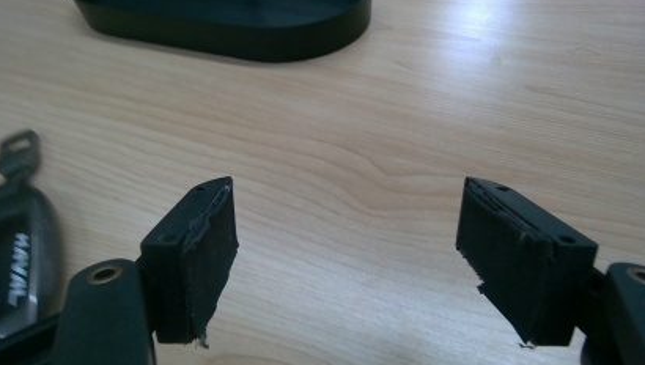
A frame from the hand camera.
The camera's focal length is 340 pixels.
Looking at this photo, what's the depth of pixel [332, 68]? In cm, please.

About 26.1 cm

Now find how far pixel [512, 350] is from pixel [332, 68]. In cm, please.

About 20.9 cm

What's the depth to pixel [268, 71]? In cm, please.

About 26.2 cm

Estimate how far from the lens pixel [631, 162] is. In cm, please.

About 19.4 cm

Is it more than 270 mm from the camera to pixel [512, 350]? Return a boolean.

False

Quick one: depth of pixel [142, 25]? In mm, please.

About 285 mm

